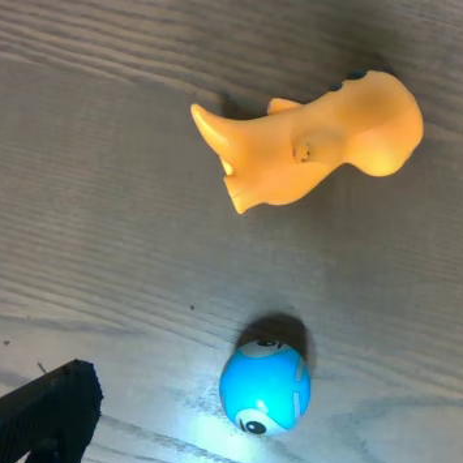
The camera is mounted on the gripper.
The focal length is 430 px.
The width of the blue ball is 5.6 centimetres.
The actual distance between the yellow toy at column 358, row 128 and the blue ball at column 265, row 378 is close to 16.2 centimetres.
